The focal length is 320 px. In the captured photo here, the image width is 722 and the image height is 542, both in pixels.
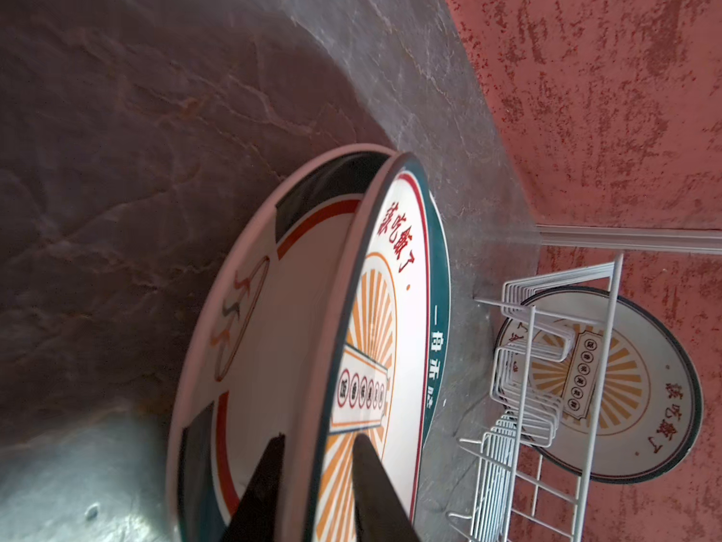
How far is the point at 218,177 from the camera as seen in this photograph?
10.7 centimetres

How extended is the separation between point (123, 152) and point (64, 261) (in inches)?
1.22

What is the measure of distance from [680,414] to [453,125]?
331 mm

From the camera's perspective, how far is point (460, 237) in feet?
1.058

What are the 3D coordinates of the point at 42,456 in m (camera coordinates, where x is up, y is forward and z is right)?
(-0.045, 0.074, -0.082)

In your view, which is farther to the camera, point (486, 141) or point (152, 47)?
point (486, 141)

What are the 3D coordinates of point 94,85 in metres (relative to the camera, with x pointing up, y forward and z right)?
(0.045, 0.075, -0.068)

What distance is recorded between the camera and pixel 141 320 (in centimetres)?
9.0

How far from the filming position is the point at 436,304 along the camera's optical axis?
22.8cm

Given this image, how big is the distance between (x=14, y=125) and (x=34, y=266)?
0.030m

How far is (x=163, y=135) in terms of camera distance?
90 mm

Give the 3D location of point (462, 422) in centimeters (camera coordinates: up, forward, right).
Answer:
(-16.2, 39.5, 11.3)

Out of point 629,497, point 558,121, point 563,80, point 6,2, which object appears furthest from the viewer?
point 629,497

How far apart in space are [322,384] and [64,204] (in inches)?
2.99

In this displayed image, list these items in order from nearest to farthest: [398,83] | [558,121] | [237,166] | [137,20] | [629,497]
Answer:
[137,20] < [237,166] < [398,83] < [558,121] < [629,497]

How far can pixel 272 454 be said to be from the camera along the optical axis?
0.270 ft

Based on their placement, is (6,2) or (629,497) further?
(629,497)

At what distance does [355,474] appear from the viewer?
80mm

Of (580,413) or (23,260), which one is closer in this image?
(23,260)

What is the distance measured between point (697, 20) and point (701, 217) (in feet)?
1.516

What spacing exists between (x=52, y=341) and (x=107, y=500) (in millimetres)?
49

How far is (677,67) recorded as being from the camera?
306 millimetres

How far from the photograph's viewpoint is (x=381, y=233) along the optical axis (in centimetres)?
15.3
